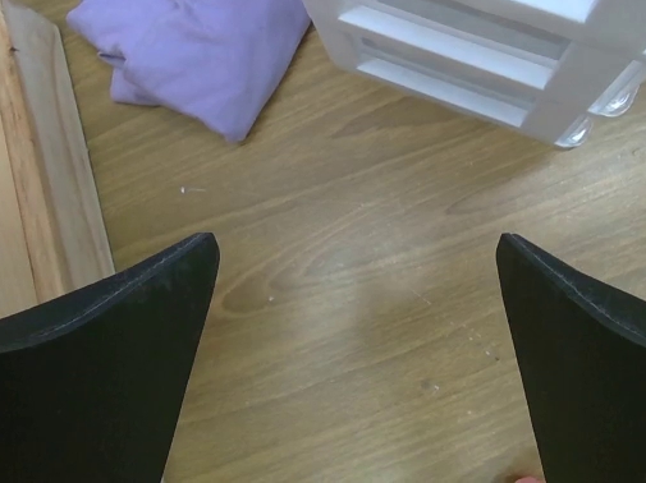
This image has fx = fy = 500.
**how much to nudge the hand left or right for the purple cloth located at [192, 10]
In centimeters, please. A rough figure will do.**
Left 11 cm.

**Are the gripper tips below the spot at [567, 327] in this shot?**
No.

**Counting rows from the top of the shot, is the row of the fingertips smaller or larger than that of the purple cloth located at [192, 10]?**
Larger.

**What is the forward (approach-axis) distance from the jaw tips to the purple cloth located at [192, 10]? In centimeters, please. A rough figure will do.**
20 cm.

